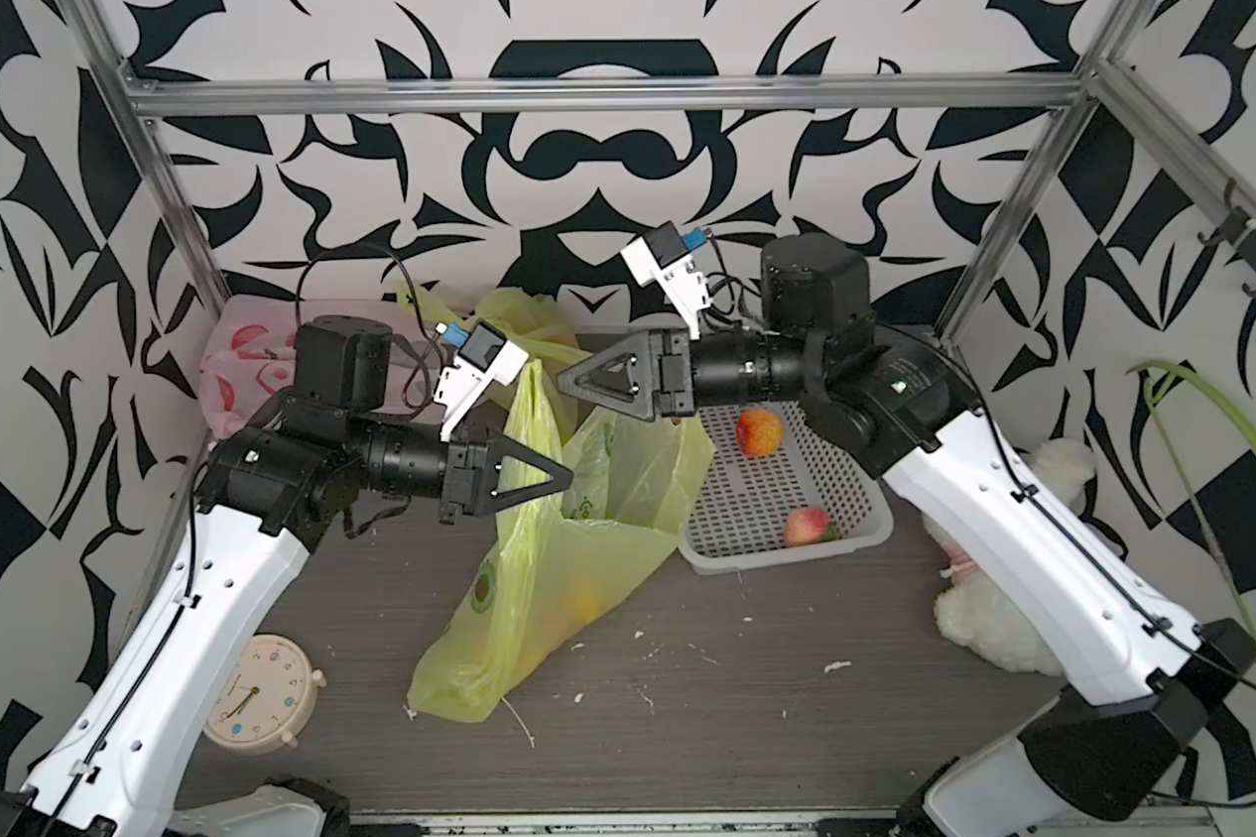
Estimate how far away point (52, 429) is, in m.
0.845
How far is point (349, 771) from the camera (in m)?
0.815
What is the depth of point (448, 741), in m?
0.828
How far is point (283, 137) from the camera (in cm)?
101.6
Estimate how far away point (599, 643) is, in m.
0.886
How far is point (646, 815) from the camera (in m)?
0.787
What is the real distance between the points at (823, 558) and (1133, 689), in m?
0.459
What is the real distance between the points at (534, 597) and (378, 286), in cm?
73.5
